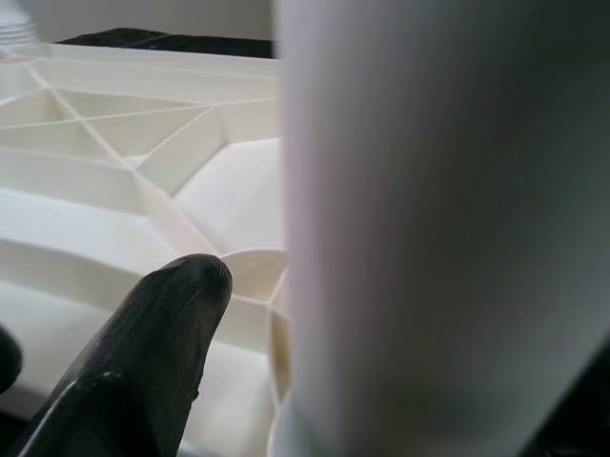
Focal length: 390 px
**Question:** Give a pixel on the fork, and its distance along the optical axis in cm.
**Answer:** not visible

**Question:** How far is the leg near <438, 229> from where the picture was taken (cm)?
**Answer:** 5.9 cm

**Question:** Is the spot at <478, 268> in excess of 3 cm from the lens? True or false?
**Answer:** true

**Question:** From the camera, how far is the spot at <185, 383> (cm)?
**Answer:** 6.9 cm

